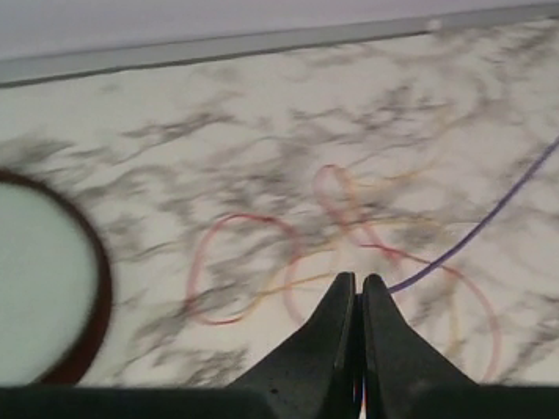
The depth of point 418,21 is 29in.
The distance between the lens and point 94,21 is 23in.
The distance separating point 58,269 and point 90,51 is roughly 9in.
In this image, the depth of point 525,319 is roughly 22in.
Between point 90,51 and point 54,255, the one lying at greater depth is point 90,51.
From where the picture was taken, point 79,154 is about 21in away.
